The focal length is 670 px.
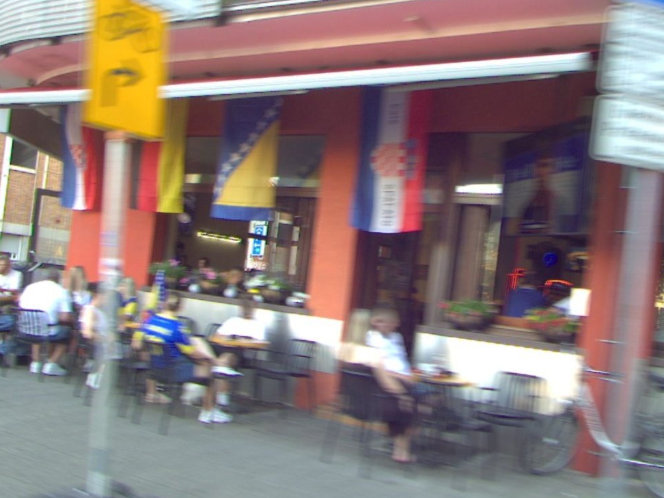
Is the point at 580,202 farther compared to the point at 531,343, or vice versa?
the point at 531,343

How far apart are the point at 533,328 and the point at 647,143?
3.47 meters

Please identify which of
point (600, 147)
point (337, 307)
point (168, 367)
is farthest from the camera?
point (337, 307)

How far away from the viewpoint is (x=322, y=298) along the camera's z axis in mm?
7967

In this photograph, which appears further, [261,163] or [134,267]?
[134,267]

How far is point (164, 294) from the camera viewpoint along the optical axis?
789 centimetres

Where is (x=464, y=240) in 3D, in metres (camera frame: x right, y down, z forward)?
(1.45, -0.09, 7.25)

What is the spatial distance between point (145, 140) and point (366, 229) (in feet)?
13.5

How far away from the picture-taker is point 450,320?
6.96m

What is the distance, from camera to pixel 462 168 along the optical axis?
7.37 m

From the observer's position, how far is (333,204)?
8.01 metres

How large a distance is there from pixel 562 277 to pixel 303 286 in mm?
7387

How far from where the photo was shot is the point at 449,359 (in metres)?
7.08

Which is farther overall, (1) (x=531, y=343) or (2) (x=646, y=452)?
(1) (x=531, y=343)

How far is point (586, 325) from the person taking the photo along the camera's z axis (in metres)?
6.08

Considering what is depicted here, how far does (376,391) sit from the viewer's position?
5.37 m

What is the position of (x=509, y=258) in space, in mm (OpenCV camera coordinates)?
(4072, 208, 15185)

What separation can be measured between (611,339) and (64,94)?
7.11 metres

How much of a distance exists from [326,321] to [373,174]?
173 cm

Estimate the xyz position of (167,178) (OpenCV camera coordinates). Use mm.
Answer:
(-2108, -860, 9142)

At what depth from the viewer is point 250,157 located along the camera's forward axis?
830cm

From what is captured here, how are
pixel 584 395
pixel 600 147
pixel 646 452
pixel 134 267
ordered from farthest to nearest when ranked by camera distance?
1. pixel 134 267
2. pixel 584 395
3. pixel 646 452
4. pixel 600 147

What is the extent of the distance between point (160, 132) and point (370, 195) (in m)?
4.19
